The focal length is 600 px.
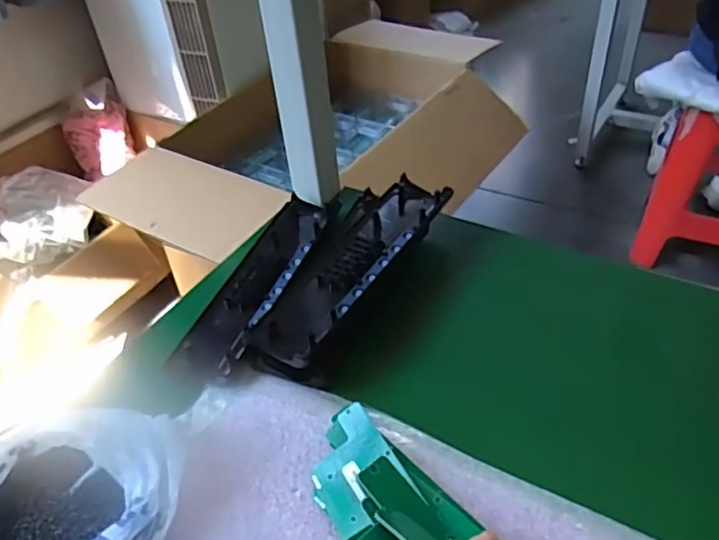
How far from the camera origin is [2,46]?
1.528 meters

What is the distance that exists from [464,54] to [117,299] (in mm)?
1225

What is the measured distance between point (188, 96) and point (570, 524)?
5.322 feet

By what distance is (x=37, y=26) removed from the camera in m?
1.585

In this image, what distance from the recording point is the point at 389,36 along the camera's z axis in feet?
6.214

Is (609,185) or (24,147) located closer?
(24,147)

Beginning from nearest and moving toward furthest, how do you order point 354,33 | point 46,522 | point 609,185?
1. point 46,522
2. point 354,33
3. point 609,185

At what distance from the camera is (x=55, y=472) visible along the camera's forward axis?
41.9 cm

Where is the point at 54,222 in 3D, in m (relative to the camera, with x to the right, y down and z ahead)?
(-0.849, -0.131, 1.664)

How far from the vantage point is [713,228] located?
1.564 meters

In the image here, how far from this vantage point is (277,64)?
0.580m

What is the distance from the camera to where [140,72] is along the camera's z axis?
72.56 inches

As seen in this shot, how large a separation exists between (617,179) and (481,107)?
765mm

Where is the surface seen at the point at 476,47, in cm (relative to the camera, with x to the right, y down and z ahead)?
(34.6, -66.0, 180.0)

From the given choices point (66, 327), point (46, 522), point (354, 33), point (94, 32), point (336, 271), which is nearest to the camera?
point (46, 522)

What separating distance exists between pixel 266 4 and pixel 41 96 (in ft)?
4.793

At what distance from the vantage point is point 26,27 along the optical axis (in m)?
1.555

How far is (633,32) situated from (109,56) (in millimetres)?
1816

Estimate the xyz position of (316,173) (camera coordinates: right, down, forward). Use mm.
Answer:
(-47, -104, 650)

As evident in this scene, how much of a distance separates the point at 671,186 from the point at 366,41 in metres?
0.988

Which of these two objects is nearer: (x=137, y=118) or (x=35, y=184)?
(x=35, y=184)

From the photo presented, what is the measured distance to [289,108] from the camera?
60.2cm
